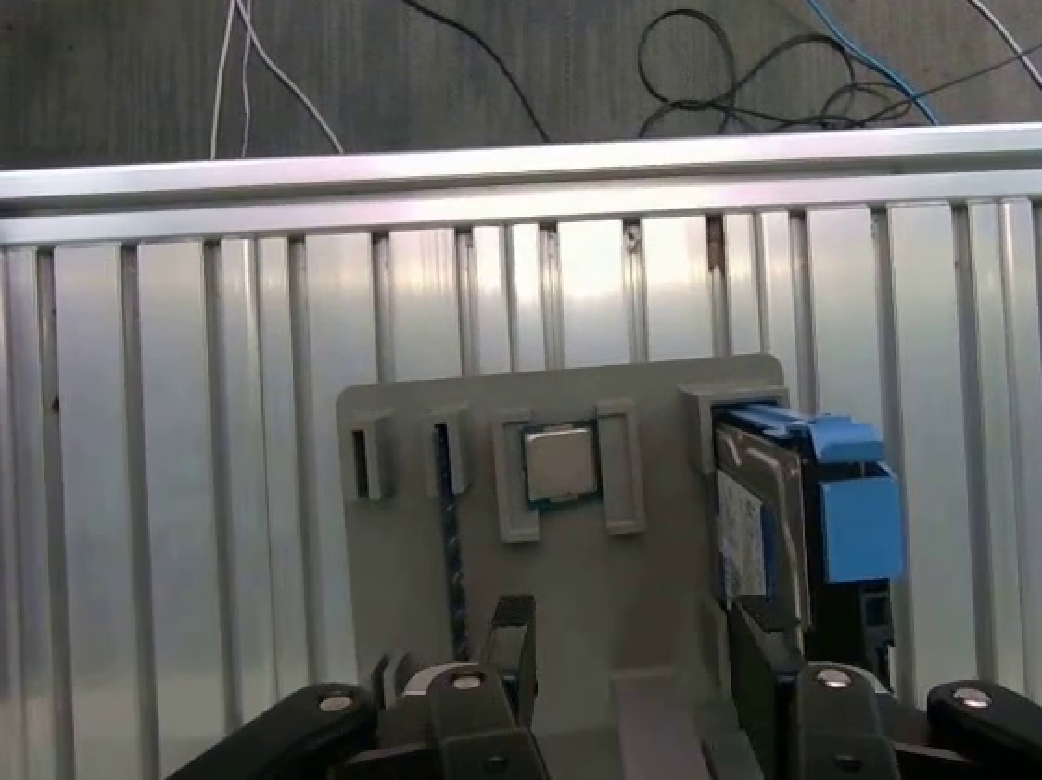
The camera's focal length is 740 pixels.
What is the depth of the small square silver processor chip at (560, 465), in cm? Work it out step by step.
Actual size ≈ 3.3 cm
Opposite edges: (557, 427), (563, 499)
Apparent size = sqrt((563 - 557)^2 + (499 - 427)^2) = 72 px
Depth = focal length * actual size / apparent size = 740 * 3.3 / 72 = 33.9 cm
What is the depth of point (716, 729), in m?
0.34
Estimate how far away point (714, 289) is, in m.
0.36
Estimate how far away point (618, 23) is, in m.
1.20
